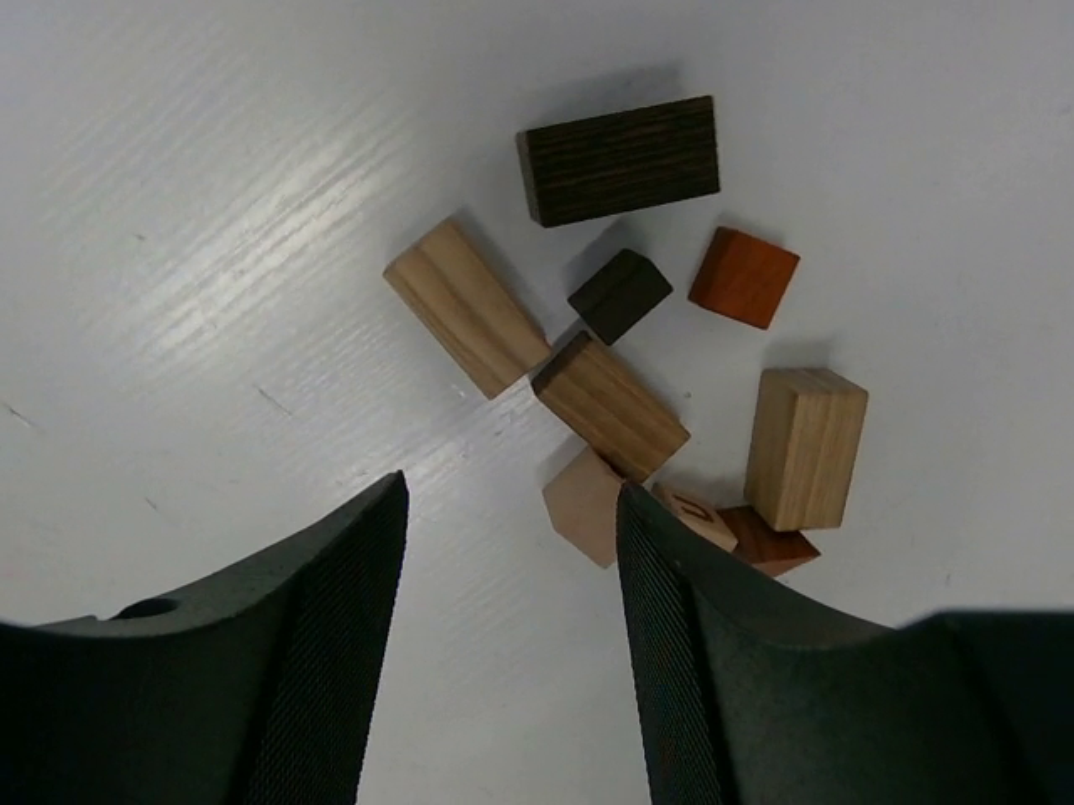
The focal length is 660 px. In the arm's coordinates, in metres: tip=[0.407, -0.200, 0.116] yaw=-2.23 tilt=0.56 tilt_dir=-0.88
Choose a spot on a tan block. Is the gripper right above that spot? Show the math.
Tan block: at (465, 307)
Where the gripper would land: (486, 370)
Offset right in the picture: about -0.006 m
Offset up in the picture: about 0.023 m
Picture right, in the arm's axes = (cos(yaw), sin(yaw)) = (cos(-2.23), sin(-2.23)) = (-0.612, -0.790)
Picture up, in the arm's axes = (-sin(yaw), cos(yaw)) = (0.790, -0.612)
Move = offset right * picture right + offset up * picture up = -0.006 * (-0.612, -0.790) + 0.023 * (0.790, -0.612) = (0.022, -0.009) m
Goal = tip + move = (0.407, -0.200) + (0.022, -0.009) = (0.429, -0.209) m
Distance to move = sqrt(0.022^2 + (-0.009)^2) = 0.024 m
Lined up (within 0.02 m)? 0.024 >= 0.02, so no
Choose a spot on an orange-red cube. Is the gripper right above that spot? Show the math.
Orange-red cube: at (744, 277)
Where the gripper would land: (486, 370)
Offset right in the picture: about 0.094 m
Offset up in the picture: about 0.032 m
Picture right, in the arm's axes = (cos(yaw), sin(yaw)) = (cos(-2.23), sin(-2.23)) = (-0.612, -0.790)
Picture up, in the arm's axes = (-sin(yaw), cos(yaw)) = (0.790, -0.612)
Move = offset right * picture right + offset up * picture up = 0.094 * (-0.612, -0.790) + 0.032 * (0.790, -0.612) = (-0.032, -0.094) m
Goal = tip + move = (0.407, -0.200) + (-0.032, -0.094) = (0.375, -0.294) m
Distance to move = sqrt((-0.032)^2 + (-0.094)^2) = 0.099 m
Lined up (within 0.02 m)? 0.099 >= 0.02, so no
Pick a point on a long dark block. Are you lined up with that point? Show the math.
Long dark block: at (618, 160)
Where the gripper would land: (486, 370)
Offset right in the picture: about 0.041 m
Offset up in the picture: about 0.071 m
Picture right, in the arm's axes = (cos(yaw), sin(yaw)) = (cos(-2.23), sin(-2.23)) = (-0.612, -0.790)
Picture up, in the arm's axes = (-sin(yaw), cos(yaw)) = (0.790, -0.612)
Move = offset right * picture right + offset up * picture up = 0.041 * (-0.612, -0.790) + 0.071 * (0.790, -0.612) = (0.031, -0.076) m
Goal = tip + move = (0.407, -0.200) + (0.031, -0.076) = (0.438, -0.276) m
Distance to move = sqrt(0.031^2 + (-0.076)^2) = 0.082 m
Lined up (within 0.02 m)? 0.082 >= 0.02, so no
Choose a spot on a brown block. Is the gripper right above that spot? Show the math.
Brown block: at (609, 405)
Where the gripper would land: (486, 370)
Offset right in the picture: about 0.046 m
Offset up in the picture: about -0.016 m
Picture right, in the arm's axes = (cos(yaw), sin(yaw)) = (cos(-2.23), sin(-2.23)) = (-0.612, -0.790)
Picture up, in the arm's axes = (-sin(yaw), cos(yaw)) = (0.790, -0.612)
Move = offset right * picture right + offset up * picture up = 0.046 * (-0.612, -0.790) + (-0.016) * (0.790, -0.612) = (-0.041, -0.027) m
Goal = tip + move = (0.407, -0.200) + (-0.041, -0.027) = (0.366, -0.227) m
Distance to move = sqrt((-0.041)^2 + (-0.027)^2) = 0.049 m
Lined up (within 0.02 m)? 0.049 >= 0.02, so no
